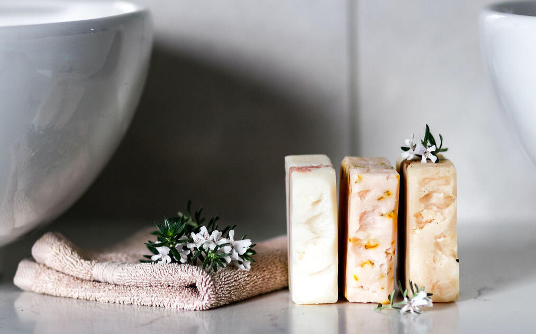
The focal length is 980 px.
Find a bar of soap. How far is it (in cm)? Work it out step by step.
Position in the image: (311, 229)
Endpoints: (309, 155), (315, 303)
Apparent size = sqrt((315 - 309)**2 + (303 - 155)**2) = 148 px
Actual size ~ 7.8 cm
Distance = focal length * actual size / apparent size = 980 * 7.8 / 148 = 51.6 cm
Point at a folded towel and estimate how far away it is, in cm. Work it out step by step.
Position in the image: (146, 278)
Endpoints: (17, 269), (285, 280)
Apparent size = sqrt((285 - 17)**2 + (280 - 269)**2) = 268 px
Actual size ~ 15.1 cm
Distance = focal length * actual size / apparent size = 980 * 15.1 / 268 = 55.2 cm
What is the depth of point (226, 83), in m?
0.711
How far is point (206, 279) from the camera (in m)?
0.528
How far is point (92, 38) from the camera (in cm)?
53.4
